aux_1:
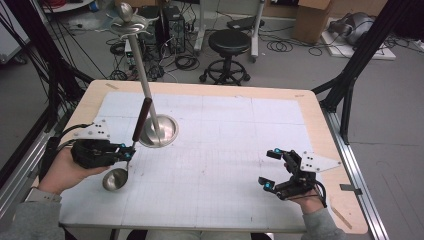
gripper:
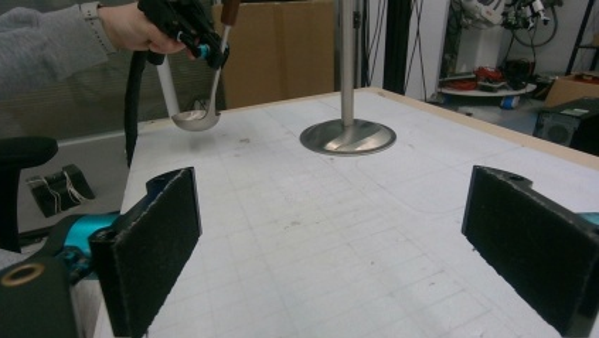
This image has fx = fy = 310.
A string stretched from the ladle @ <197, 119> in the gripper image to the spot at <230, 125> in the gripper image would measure 93 mm.
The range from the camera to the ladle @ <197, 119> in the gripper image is 485 mm.
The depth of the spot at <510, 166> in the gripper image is 356 mm.
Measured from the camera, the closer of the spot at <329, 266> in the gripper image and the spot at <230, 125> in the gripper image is the spot at <329, 266> in the gripper image.
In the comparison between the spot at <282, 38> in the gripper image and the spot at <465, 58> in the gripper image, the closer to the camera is the spot at <282, 38> in the gripper image.
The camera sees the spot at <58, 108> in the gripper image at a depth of 2453 mm.
